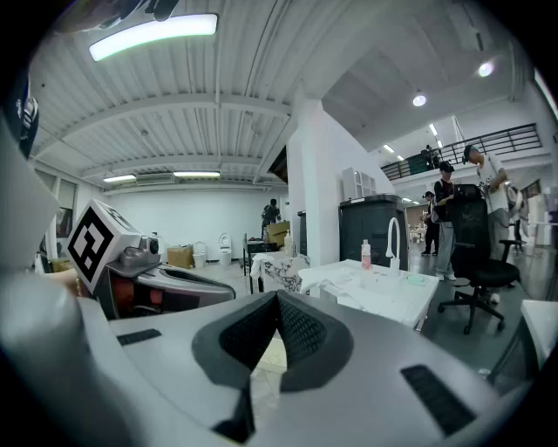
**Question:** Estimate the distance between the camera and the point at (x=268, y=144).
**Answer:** Estimated at 2.42 m.

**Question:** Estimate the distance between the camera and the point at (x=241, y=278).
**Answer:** Estimated at 2.74 m.

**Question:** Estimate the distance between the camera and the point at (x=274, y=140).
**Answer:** Estimated at 2.14 m.

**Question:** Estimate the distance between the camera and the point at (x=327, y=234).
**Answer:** Estimated at 1.14 m.

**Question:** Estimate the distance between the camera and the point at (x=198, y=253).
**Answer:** Estimated at 3.65 m.

